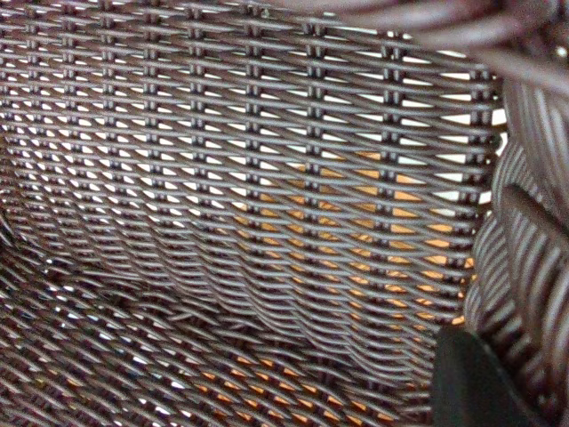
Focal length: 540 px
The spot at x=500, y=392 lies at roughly 0.096 m from the camera.
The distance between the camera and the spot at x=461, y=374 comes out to 0.102 m.
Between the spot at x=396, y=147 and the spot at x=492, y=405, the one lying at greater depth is the spot at x=396, y=147.
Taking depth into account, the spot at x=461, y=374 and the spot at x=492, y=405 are 0.011 m apart.
